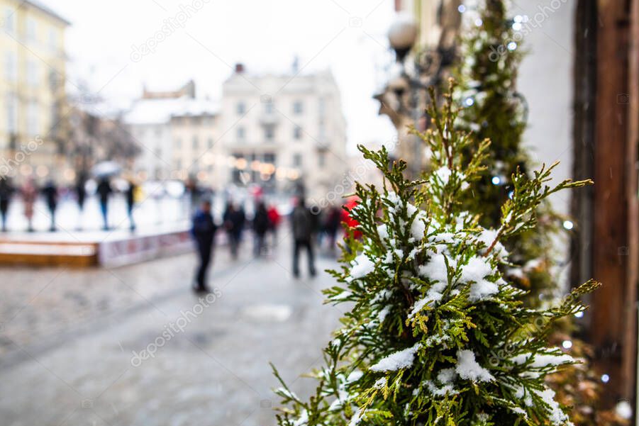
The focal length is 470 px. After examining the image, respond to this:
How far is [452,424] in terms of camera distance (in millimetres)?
1105

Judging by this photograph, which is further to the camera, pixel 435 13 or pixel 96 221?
pixel 96 221

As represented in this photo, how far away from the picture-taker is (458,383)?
125 cm

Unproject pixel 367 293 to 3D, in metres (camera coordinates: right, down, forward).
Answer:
(0.13, 0.22, 1.29)

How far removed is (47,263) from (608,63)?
13.2m

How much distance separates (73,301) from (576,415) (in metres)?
8.57

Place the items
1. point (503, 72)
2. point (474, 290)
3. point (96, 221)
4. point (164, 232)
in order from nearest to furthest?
point (474, 290)
point (503, 72)
point (164, 232)
point (96, 221)

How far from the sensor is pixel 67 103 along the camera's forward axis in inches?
1386

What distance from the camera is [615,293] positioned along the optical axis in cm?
444

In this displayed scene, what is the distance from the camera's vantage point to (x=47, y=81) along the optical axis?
35.1m

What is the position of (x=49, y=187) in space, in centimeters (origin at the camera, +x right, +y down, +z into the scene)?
(-1020, -96, 1785)

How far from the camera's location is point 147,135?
168ft

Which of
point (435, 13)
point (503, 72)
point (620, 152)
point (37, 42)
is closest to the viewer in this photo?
point (503, 72)

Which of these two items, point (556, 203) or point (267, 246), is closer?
point (556, 203)

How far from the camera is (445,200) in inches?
57.5

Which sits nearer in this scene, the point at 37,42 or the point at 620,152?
the point at 620,152

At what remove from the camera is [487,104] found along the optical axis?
2.60 metres

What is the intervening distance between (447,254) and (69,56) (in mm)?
35450

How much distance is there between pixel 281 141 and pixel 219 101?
10.7 metres

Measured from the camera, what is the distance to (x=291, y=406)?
13.1 feet

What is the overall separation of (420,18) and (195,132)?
45.2 m

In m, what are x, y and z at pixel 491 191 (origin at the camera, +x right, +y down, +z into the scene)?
(0.90, -0.11, 2.49)

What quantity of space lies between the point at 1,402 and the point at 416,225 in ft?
15.9
